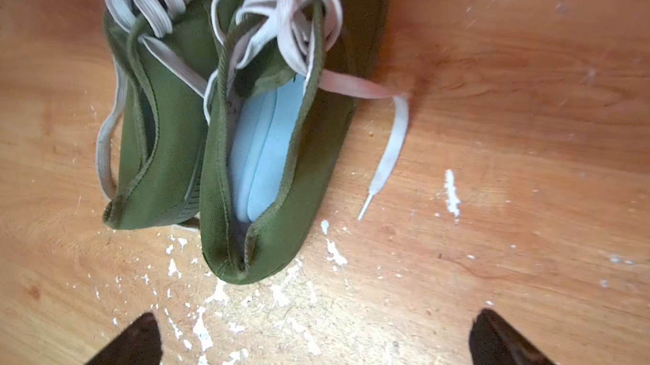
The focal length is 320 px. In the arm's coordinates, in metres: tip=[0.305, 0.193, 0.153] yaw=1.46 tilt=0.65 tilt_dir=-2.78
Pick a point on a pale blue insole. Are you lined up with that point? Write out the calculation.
Pale blue insole: at (261, 149)
Spot straight below the gripper: (385, 246)
Error right in the image ≈ -0.070 m
Error up in the image ≈ 0.060 m
Image right, in the arm's axes = (cos(yaw), sin(yaw)) = (cos(1.46), sin(1.46)) = (0.111, 0.994)
Image up, in the arm's axes = (-sin(yaw), cos(yaw)) = (-0.994, 0.111)
Move = error right × image right + error up × image up = -0.070 × (0.111, 0.994) + 0.060 × (-0.994, 0.111) = (-0.067, -0.063) m
Goal = tip + move = (0.305, 0.193) + (-0.067, -0.063) = (0.238, 0.130) m
Distance to move = √((-0.067)² + (-0.063)²) = 0.092 m
Lined up (within 0.02 m)? 0.092 ≥ 0.02, so no
